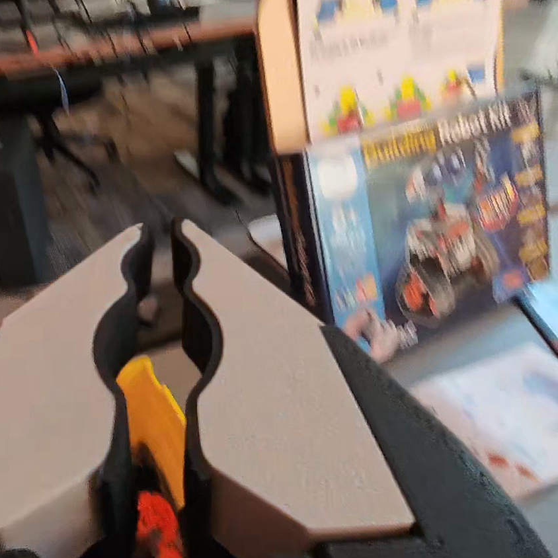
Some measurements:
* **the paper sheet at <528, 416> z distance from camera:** 0.564 m
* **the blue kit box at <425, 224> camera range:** 0.580 m
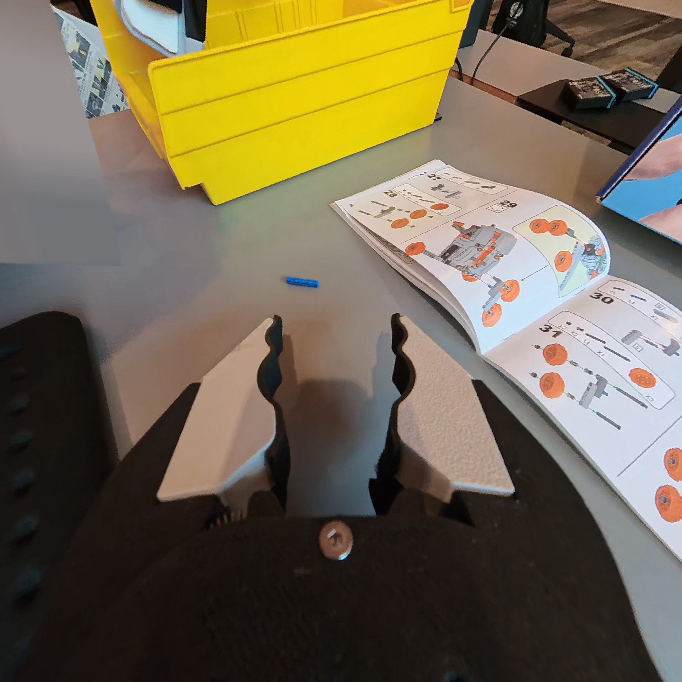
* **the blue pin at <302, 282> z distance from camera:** 0.211 m
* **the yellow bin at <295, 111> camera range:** 0.235 m
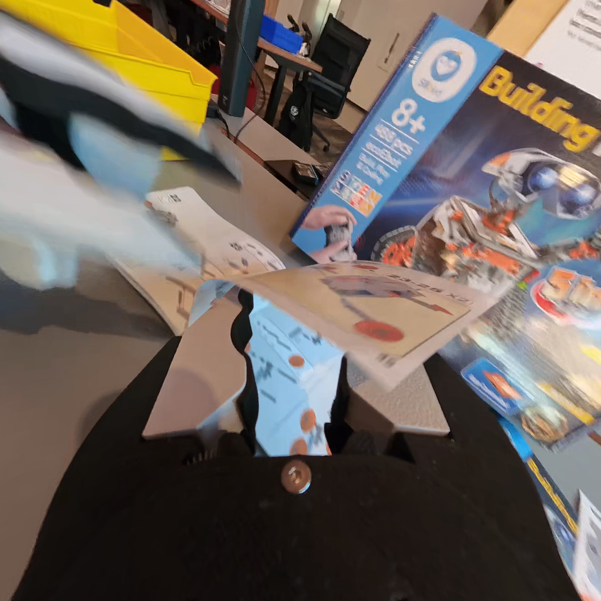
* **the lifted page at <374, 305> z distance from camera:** 0.108 m
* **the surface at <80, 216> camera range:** 0.073 m
